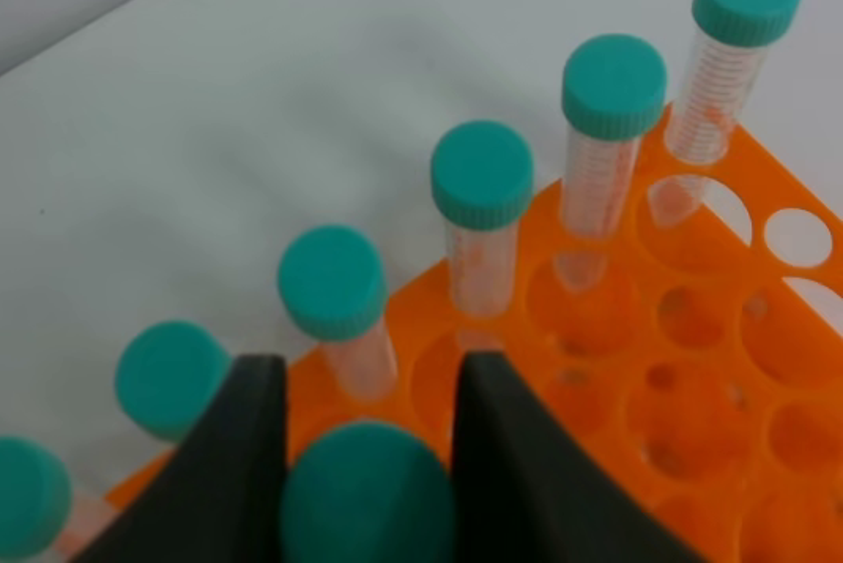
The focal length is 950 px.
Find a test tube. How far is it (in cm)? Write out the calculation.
Pixel: (366, 497)
Opposite edges: (284, 492), (451, 492)
Span in the image = 451 - 284 = 167 px
True span ≈ 1.9 cm
Depth = focal length × true span / span in the image = 950 × 1.9 / 167 = 10.8 cm
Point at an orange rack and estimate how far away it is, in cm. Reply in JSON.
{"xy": [717, 391], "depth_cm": 25.0}
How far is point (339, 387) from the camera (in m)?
0.240
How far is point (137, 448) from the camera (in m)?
0.306
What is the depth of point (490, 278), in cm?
23.2
